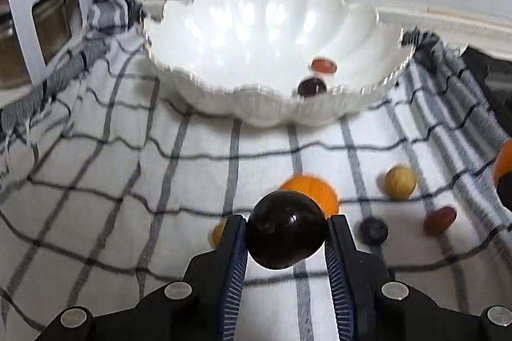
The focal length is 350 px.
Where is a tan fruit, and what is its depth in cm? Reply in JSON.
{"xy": [400, 182], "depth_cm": 26.3}
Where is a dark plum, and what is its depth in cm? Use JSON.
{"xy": [285, 230], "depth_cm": 11.2}
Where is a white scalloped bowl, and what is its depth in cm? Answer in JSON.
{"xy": [233, 43], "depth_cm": 43.6}
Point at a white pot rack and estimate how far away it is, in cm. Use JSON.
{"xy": [49, 3], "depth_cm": 35.6}
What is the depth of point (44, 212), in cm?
23.2
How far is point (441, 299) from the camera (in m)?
0.203
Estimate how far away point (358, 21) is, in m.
0.437
